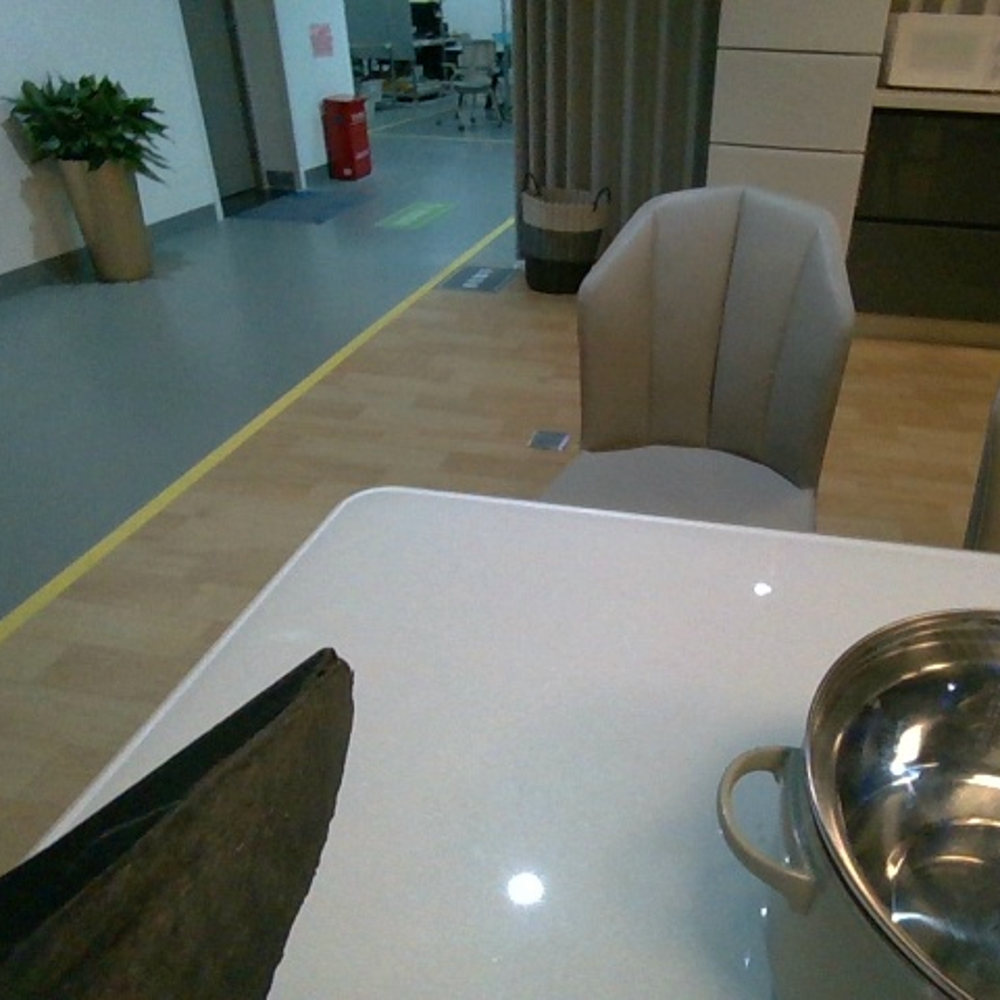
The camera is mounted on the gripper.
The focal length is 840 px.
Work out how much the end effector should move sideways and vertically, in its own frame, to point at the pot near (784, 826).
6.6 cm right, 23.4 cm down.

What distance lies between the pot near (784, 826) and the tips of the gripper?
Approx. 29.7 cm.

